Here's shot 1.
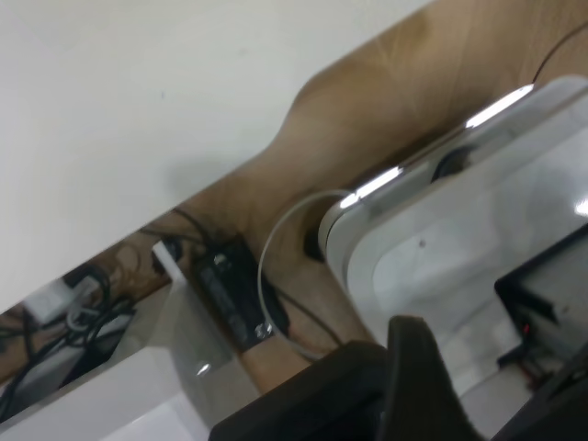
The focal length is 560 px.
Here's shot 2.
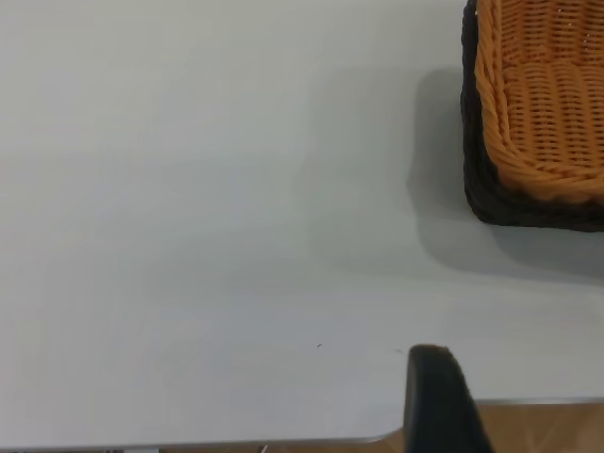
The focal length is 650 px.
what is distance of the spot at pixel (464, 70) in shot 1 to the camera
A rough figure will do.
Approximately 1.2 m.
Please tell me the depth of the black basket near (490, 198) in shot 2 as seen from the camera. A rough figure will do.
Estimated at 0.5 m.
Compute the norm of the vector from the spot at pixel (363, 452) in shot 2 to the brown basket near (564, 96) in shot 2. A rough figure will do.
About 0.9 m.
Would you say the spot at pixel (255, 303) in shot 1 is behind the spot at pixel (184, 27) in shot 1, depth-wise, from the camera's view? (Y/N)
Y
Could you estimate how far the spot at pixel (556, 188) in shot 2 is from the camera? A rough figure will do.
The camera is 0.5 m from the spot at pixel (556, 188) in shot 2.
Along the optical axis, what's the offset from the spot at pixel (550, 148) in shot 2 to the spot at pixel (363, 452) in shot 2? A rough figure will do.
About 0.7 m further away.
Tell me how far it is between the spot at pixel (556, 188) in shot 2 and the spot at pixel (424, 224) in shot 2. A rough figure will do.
Approximately 0.1 m.
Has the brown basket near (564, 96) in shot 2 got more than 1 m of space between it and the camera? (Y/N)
N
